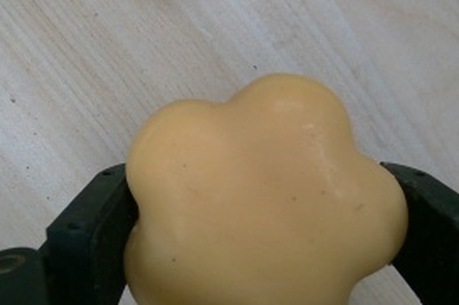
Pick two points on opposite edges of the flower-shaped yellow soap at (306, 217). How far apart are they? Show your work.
Actual span ≈ 5.6 cm
Opposite edges: (141, 214), (406, 219)
Apparent span = sqrt((406 - 141)^2 + (219 - 214)^2) = 265 px
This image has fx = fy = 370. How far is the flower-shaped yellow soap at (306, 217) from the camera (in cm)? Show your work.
Depth = focal length * actual span / apparent span = 370 * 5.6 / 265 = 7.8 cm
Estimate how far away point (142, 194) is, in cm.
7.6
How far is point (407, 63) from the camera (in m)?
0.139
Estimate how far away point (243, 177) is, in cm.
7.3
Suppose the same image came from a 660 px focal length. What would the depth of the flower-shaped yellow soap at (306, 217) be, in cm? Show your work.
Depth = focal length * actual span / apparent span = 660 * 5.6 / 265 = 13.9 cm
